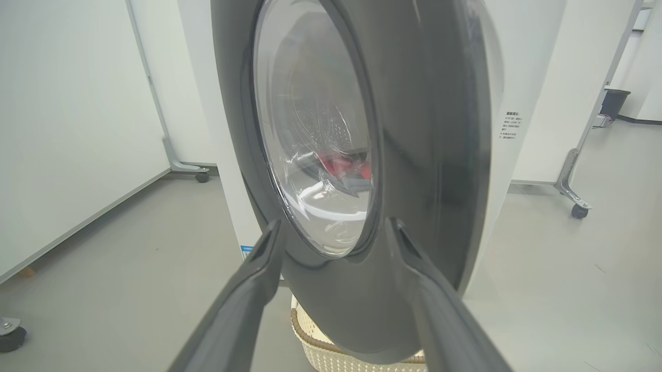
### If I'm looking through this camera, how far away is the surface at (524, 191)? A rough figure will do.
Its depth is about 1.21 m.

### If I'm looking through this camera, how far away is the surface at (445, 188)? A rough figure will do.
Its depth is about 0.11 m.

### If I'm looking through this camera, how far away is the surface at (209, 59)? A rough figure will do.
Its depth is about 0.43 m.

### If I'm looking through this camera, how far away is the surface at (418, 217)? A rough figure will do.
Its depth is about 0.12 m.

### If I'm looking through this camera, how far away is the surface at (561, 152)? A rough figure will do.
Its depth is about 1.04 m.

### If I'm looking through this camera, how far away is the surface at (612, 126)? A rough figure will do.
Its depth is about 2.40 m.

